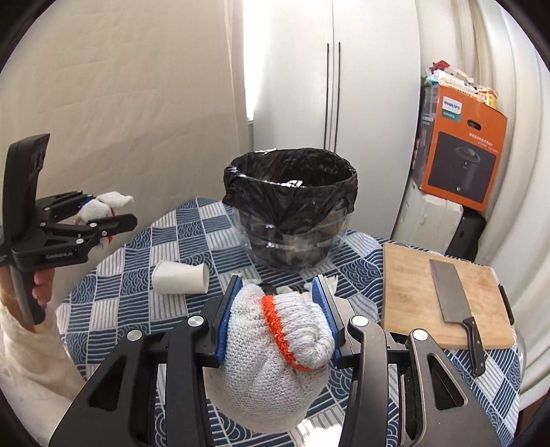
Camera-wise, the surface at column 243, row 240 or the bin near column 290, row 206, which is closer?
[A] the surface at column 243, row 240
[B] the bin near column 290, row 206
[B] the bin near column 290, row 206
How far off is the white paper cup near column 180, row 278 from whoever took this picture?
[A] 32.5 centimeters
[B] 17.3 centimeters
[A] 32.5 centimeters
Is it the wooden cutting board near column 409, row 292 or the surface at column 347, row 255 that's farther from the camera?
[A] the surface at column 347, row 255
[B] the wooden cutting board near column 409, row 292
[A] the surface at column 347, row 255
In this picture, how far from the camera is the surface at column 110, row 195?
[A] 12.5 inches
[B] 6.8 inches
[B] 6.8 inches
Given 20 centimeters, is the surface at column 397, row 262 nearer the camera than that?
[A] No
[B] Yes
[A] No
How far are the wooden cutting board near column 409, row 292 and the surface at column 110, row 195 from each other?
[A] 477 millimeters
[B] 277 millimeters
[A] 477 millimeters
